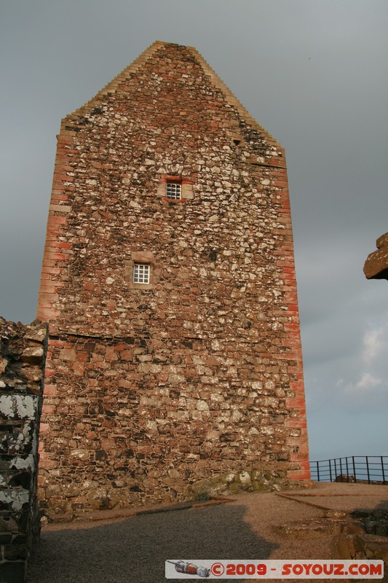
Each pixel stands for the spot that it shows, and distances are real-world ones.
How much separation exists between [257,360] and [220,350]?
1001 mm

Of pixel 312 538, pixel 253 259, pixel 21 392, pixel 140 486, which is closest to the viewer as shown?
pixel 21 392

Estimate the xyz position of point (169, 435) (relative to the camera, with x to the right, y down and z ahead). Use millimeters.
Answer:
(-582, 3383, 11117)

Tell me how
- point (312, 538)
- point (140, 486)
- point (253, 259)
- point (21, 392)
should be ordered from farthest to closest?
1. point (253, 259)
2. point (140, 486)
3. point (312, 538)
4. point (21, 392)

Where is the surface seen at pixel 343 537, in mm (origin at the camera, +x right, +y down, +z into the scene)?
(1708, 2799, 5383)

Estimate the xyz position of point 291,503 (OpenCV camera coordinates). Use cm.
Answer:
(184, 398, 890)

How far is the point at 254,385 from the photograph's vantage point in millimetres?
11906

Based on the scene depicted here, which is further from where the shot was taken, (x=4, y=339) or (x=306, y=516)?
(x=306, y=516)

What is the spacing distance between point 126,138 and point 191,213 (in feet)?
9.67

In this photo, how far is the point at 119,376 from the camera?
11.3 m

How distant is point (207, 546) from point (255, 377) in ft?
18.7

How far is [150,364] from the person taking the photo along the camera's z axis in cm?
1159

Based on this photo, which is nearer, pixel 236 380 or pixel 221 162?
pixel 236 380

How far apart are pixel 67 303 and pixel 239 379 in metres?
4.70

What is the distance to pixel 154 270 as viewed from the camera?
41.0 ft

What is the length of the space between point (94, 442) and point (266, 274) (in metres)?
6.25

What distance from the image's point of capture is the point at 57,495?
10.1 m

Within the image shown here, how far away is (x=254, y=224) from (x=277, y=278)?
1.73 metres

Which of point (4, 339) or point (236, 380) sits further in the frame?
point (236, 380)

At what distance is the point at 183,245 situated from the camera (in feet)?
42.3

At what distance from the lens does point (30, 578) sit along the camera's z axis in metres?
5.29

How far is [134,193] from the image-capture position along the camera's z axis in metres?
13.1

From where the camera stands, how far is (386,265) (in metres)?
4.34
